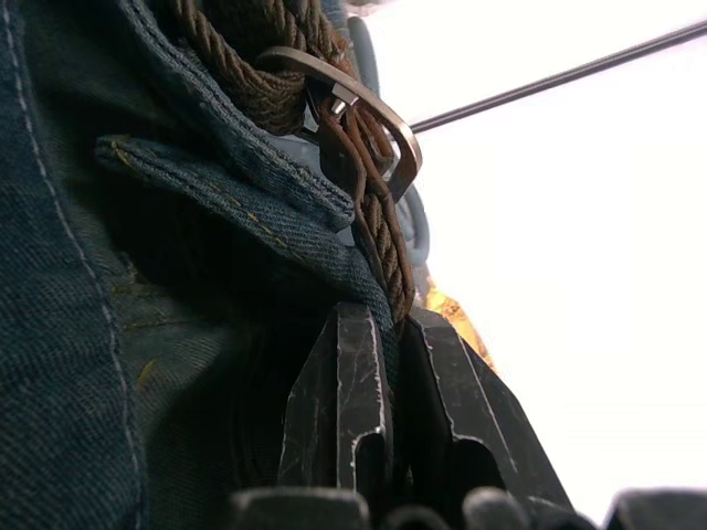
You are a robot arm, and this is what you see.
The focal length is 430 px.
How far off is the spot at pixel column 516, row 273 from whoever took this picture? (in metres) 0.771 metres
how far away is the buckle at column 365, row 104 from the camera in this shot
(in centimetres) 9.8 centimetres
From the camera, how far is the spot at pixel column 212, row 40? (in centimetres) 8.6 centimetres
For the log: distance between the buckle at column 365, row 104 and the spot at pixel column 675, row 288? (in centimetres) 85.8 centimetres
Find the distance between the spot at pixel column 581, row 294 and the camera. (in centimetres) 76.9 centimetres
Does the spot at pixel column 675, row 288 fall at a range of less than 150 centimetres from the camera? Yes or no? yes
